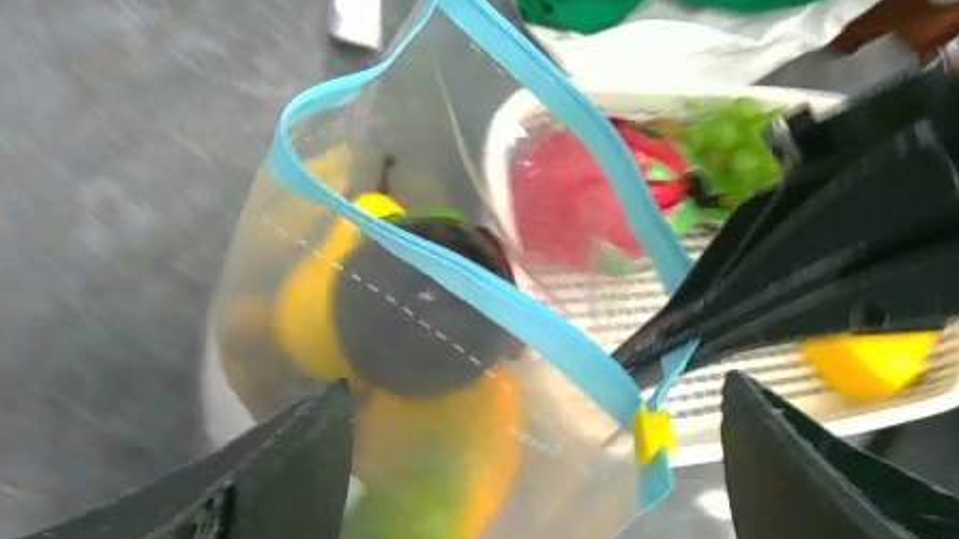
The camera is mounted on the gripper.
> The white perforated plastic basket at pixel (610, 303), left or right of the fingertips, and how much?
Right by 45 millimetres.
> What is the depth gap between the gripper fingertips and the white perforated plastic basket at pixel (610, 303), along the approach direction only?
Around 268 millimetres.
